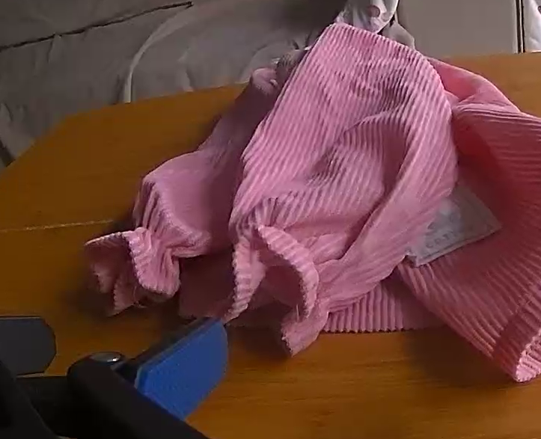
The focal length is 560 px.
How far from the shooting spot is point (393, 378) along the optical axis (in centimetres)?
21.4

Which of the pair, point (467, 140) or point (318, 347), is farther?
point (467, 140)

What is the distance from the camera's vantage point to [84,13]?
185.2cm

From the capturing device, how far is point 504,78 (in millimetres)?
452

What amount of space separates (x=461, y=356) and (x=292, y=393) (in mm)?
70

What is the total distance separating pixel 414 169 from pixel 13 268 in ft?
0.907

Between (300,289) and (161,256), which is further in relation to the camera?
(161,256)

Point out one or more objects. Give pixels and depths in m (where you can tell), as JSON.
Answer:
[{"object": "orange wooden table", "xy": [476, 410], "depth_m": 0.189}, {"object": "beige sofa", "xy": [63, 36]}, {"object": "crumpled pink ribbed garment", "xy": [371, 191], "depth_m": 0.262}]

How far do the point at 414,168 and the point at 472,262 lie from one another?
0.057m

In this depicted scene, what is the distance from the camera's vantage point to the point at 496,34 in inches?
35.97

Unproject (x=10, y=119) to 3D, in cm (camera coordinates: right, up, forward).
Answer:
(-72.8, 25.6, 140.7)

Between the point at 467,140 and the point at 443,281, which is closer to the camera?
the point at 443,281

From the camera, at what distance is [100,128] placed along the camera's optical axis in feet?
1.887

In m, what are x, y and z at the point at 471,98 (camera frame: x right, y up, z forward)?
(0.135, 0.083, 0.356)

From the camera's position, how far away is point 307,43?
3.446ft

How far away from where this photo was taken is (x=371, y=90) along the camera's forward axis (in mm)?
353

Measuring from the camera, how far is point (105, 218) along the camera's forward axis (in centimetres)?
39.2

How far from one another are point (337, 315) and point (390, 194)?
0.061 meters
